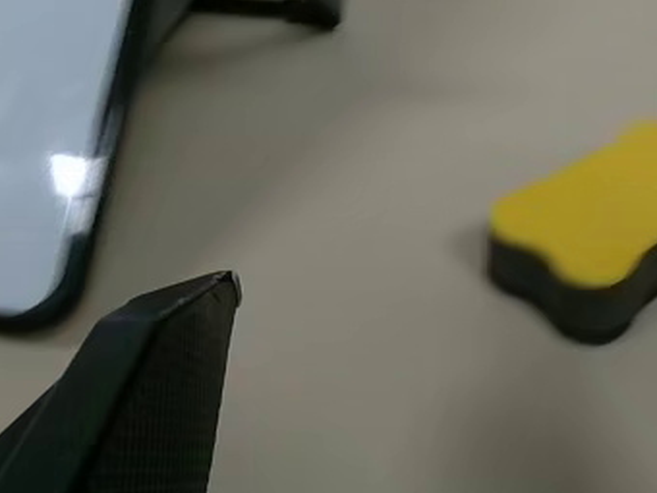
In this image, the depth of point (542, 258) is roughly 0.165 metres.
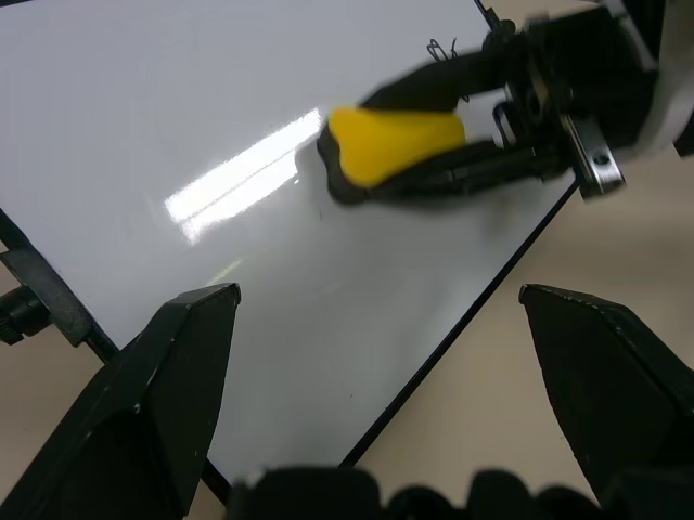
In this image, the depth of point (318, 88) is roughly 0.185 metres.
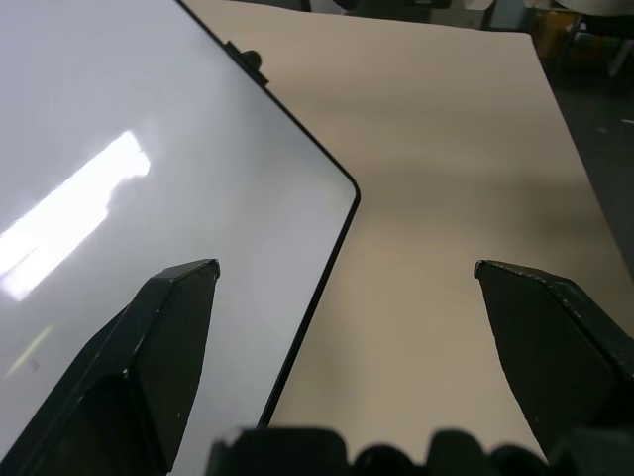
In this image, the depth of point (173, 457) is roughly 0.071 metres.
